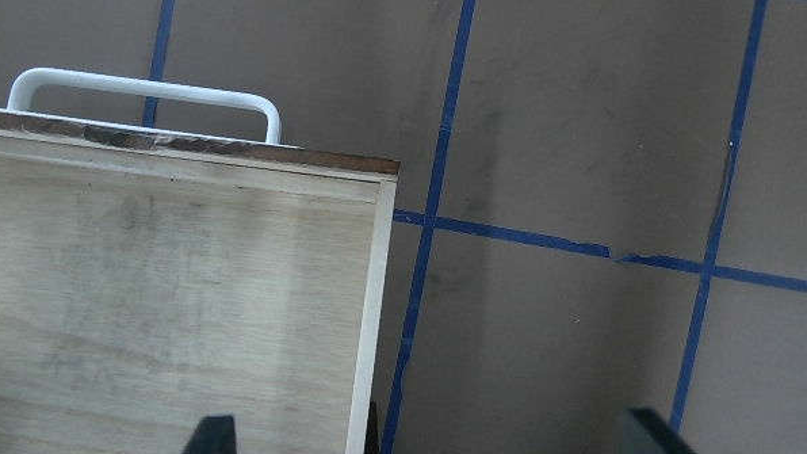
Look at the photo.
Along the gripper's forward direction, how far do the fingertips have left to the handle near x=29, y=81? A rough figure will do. Approx. 9 inches
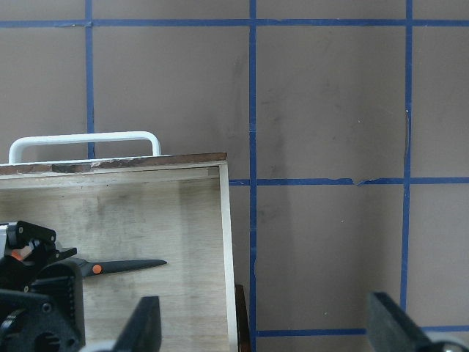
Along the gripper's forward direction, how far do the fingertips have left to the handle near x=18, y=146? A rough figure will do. Approx. 9 inches
